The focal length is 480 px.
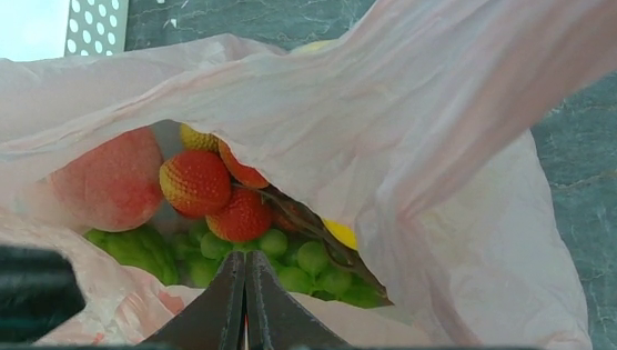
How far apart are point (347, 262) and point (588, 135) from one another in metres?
0.163

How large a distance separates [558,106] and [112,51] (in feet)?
1.022

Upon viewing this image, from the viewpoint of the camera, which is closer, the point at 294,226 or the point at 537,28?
the point at 537,28

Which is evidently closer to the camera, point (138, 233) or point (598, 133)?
point (138, 233)

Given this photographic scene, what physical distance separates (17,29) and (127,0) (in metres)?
0.118

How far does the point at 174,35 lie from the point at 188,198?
0.178 meters

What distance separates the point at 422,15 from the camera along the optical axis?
203 mm

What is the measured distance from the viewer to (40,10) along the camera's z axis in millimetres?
411

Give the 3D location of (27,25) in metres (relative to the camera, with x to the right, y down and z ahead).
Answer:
(-0.253, -0.135, 0.411)

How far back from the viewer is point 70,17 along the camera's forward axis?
306 mm

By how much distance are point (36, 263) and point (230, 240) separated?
187mm

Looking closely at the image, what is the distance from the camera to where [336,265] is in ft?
0.904

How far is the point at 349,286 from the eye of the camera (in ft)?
0.903

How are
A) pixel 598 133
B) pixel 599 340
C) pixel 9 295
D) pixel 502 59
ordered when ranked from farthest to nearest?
1. pixel 598 133
2. pixel 599 340
3. pixel 502 59
4. pixel 9 295

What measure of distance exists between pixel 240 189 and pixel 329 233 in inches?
2.27

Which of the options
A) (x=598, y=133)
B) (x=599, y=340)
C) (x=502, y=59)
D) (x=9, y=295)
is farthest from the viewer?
(x=598, y=133)

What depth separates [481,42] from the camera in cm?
20.0

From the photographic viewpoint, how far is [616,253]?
288 millimetres

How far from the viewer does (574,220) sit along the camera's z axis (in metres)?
0.296

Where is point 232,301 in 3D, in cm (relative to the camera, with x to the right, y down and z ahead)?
(-1.6, 2.7, 9.8)

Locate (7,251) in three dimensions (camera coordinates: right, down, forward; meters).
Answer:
(-0.062, 0.016, 0.091)

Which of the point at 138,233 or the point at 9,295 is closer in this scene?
the point at 9,295

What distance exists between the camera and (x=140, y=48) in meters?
0.384
